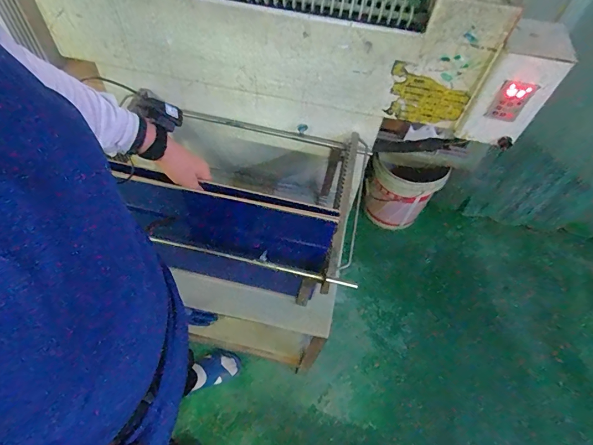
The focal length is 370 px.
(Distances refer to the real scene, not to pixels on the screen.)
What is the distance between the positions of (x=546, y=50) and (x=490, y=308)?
105.4 cm

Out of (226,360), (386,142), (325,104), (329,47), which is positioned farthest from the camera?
(226,360)

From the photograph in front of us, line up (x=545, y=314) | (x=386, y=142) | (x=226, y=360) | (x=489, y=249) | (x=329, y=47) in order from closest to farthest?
1. (x=329, y=47)
2. (x=386, y=142)
3. (x=226, y=360)
4. (x=545, y=314)
5. (x=489, y=249)

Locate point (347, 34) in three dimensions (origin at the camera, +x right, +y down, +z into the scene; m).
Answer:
(0.098, -0.365, 0.746)

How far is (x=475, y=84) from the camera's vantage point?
2.585 ft

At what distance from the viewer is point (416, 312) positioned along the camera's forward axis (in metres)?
1.499

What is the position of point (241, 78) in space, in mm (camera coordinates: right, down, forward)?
(-130, -333, 875)

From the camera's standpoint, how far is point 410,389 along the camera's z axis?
132.1 centimetres

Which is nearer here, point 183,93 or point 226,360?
point 183,93

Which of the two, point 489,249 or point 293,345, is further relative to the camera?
point 489,249

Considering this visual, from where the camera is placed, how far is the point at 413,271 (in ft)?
5.230

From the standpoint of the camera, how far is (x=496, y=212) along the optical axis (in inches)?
63.08

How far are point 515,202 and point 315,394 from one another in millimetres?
1119

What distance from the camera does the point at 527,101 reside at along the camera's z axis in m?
0.769

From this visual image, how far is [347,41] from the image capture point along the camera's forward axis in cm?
75.8

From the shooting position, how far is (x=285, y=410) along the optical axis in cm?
122.5

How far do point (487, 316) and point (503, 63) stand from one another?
1.058 m

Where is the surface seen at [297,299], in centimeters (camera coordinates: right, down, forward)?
(0.2, 19.3, 90.6)

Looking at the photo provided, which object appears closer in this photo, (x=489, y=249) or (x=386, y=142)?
(x=386, y=142)

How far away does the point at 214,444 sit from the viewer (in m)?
1.129

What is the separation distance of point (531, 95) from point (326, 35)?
42.0cm

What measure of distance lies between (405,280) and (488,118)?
891mm

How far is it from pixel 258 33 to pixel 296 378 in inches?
43.13
